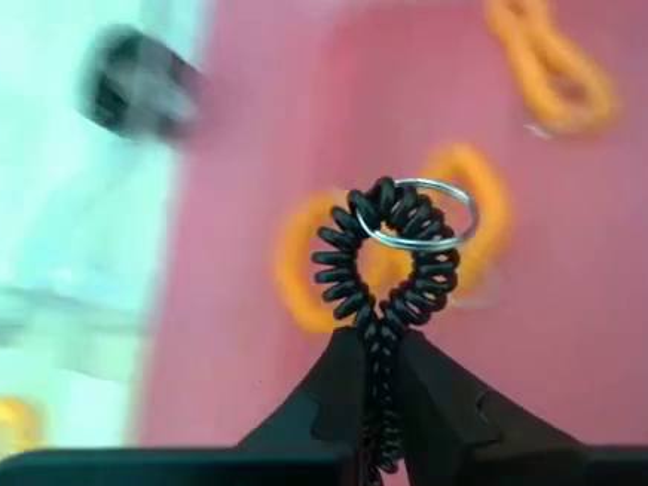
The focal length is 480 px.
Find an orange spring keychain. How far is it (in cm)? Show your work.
Location: (546, 54)
Edges: (519, 83), (571, 42)
Apparent size = √((571 - 519)² + (83 - 42)²) = 66 px
True size ≈ 2.4 cm
Depth = focal length × true size / apparent size = 480 × 2.4 / 66 = 17.5 cm
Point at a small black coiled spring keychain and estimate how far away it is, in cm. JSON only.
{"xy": [394, 207], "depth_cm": 10.4}
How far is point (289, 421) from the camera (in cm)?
6.5
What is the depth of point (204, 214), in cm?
22.4
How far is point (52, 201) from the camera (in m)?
0.260
